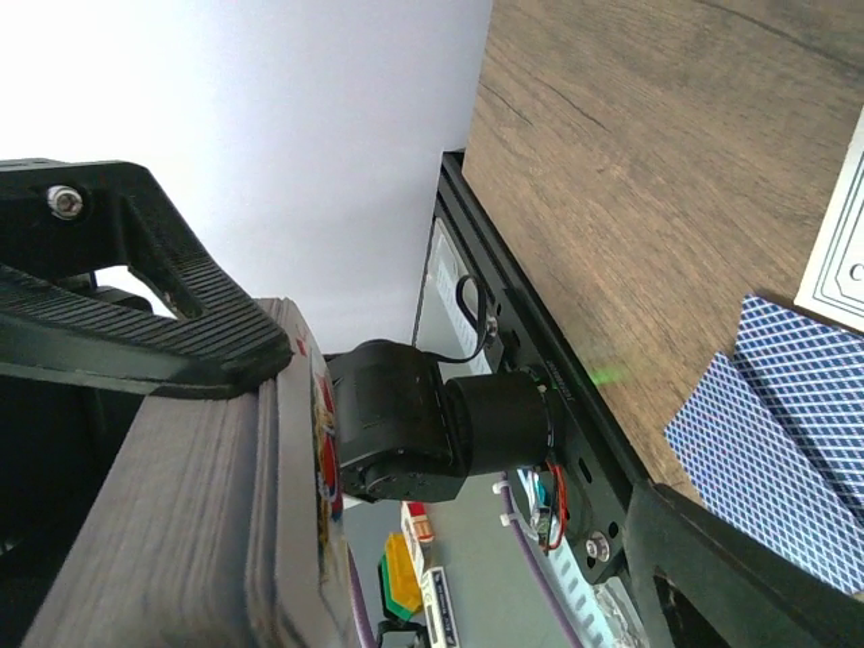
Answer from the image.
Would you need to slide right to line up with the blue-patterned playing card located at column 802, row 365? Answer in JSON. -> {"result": true}
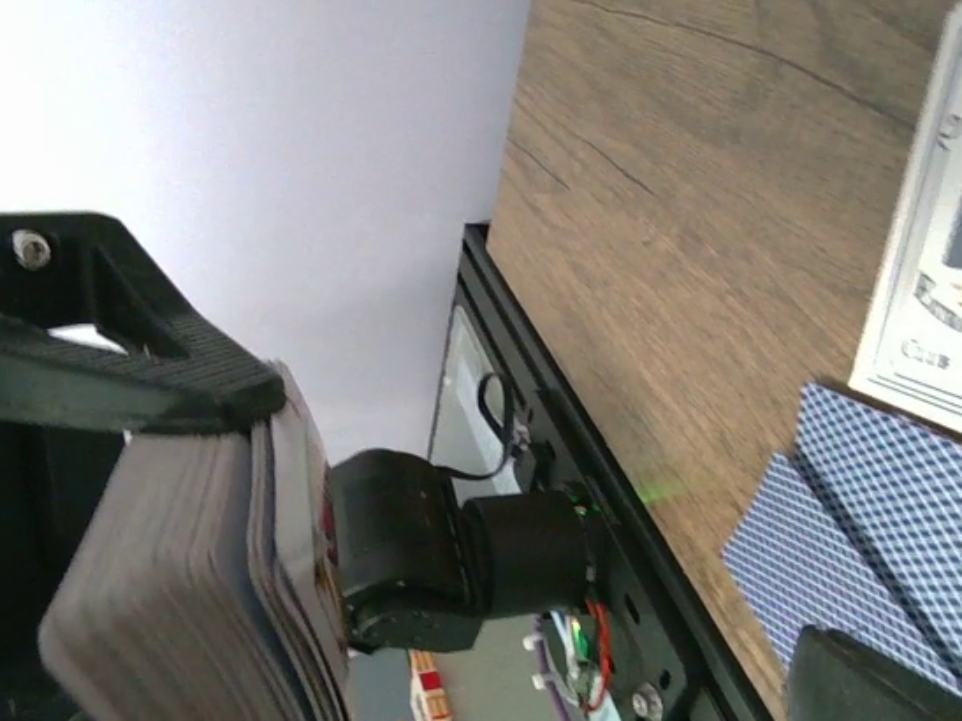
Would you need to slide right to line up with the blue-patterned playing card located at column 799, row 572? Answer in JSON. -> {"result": true}
